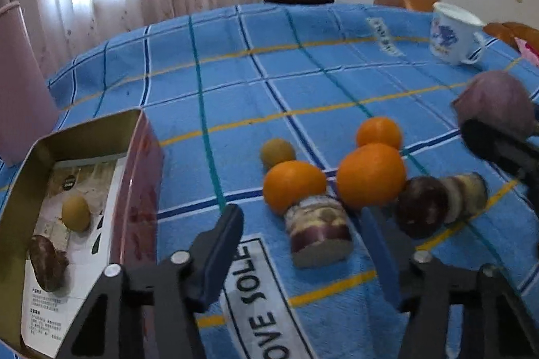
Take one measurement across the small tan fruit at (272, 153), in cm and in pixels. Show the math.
True span: about 2.4 cm
Edge pixels: (260, 158), (291, 146)
Apparent span = sqrt((291 - 260)^2 + (158 - 146)^2) = 33 px
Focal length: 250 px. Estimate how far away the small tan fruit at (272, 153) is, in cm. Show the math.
Depth = focal length * true span / apparent span = 250 * 2.4 / 33 = 18.2 cm
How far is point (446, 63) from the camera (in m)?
0.366
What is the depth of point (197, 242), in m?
0.081
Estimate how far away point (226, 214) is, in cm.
10.1
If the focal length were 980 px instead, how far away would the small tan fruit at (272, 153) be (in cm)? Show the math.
Depth = focal length * true span / apparent span = 980 * 2.4 / 33 = 71.3 cm
